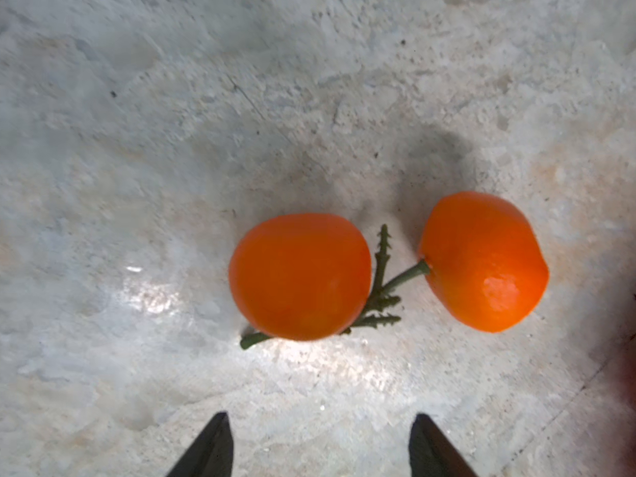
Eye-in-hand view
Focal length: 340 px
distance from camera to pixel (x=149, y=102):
11.0 centimetres
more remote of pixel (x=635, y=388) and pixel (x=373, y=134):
Pixel (x=635, y=388)
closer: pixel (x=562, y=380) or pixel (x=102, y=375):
Pixel (x=102, y=375)
